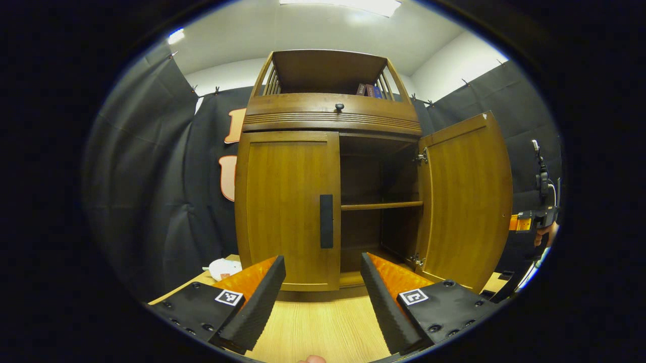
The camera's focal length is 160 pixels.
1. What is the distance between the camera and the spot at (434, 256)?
around 34.9 cm
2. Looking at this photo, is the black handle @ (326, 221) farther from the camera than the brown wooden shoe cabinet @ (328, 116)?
no
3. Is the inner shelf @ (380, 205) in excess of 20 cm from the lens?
yes
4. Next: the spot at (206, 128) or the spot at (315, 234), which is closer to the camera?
the spot at (315, 234)
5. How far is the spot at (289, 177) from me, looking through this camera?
around 40.5 cm
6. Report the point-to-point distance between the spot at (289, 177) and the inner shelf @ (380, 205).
around 26.3 cm
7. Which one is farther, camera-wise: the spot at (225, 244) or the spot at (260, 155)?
the spot at (225, 244)
